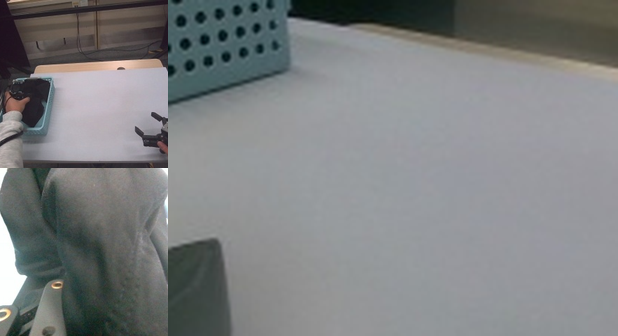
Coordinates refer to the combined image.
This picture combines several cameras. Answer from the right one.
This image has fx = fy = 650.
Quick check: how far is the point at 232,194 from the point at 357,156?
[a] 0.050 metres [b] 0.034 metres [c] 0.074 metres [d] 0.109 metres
c

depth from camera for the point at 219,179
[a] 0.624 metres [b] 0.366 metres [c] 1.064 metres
b

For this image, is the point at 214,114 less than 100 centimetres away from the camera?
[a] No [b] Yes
b

